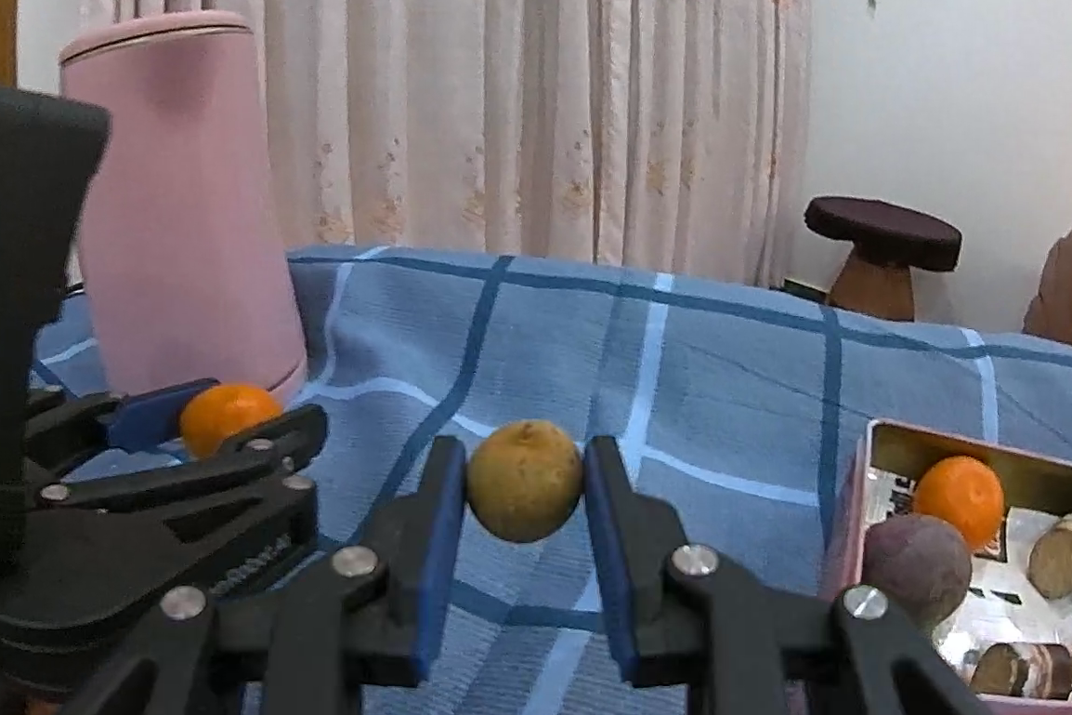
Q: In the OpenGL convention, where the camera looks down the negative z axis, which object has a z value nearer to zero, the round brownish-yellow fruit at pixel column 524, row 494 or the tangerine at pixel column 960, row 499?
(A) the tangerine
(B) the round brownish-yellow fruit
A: (B)
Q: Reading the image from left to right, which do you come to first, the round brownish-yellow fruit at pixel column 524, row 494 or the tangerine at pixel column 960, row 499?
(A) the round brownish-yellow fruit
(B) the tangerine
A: (A)
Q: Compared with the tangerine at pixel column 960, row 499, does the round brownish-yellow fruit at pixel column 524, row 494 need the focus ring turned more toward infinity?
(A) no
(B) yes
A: (A)
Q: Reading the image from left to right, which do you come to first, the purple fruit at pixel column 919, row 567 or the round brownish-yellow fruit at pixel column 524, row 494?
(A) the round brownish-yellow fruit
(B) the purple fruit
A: (A)
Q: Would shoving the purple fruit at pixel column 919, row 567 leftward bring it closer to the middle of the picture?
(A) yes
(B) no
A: (A)
